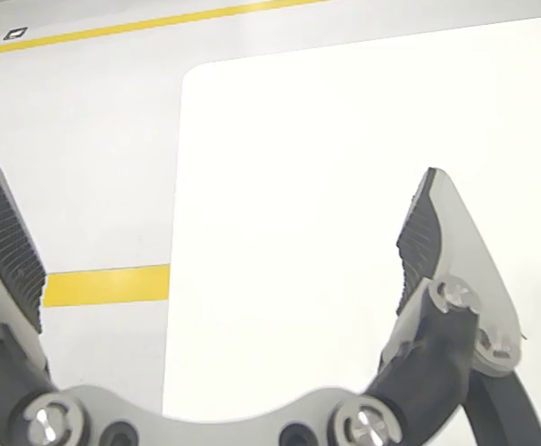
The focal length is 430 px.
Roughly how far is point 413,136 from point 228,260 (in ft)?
0.66

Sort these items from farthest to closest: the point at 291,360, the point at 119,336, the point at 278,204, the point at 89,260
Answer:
the point at 89,260 → the point at 119,336 → the point at 278,204 → the point at 291,360

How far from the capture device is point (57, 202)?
139.1 centimetres

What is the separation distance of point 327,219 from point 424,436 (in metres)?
0.28

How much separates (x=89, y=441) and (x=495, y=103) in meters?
0.44

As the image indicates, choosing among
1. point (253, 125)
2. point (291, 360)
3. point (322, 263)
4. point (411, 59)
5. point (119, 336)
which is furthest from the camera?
point (119, 336)

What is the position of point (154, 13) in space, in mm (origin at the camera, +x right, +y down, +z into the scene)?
(-632, -1154, 2168)

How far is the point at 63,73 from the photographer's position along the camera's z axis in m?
1.85

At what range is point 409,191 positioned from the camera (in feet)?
1.16

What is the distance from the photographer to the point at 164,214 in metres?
1.33

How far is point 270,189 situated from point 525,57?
30.6 cm

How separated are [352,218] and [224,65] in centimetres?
24.8

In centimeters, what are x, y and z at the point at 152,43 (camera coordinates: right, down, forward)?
(-57.3, -87.5, 194.2)

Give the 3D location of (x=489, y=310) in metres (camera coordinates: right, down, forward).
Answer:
(0.044, 0.017, 0.094)

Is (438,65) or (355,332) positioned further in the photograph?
(438,65)

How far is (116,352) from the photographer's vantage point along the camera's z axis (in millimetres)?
1083

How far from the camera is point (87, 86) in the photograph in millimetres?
1763

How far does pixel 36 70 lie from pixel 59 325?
139.8cm

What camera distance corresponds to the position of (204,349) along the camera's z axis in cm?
29.5

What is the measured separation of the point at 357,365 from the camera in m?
0.28

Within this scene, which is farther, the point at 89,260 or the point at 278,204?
the point at 89,260

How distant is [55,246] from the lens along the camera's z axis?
1284mm

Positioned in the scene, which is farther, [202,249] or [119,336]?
[119,336]
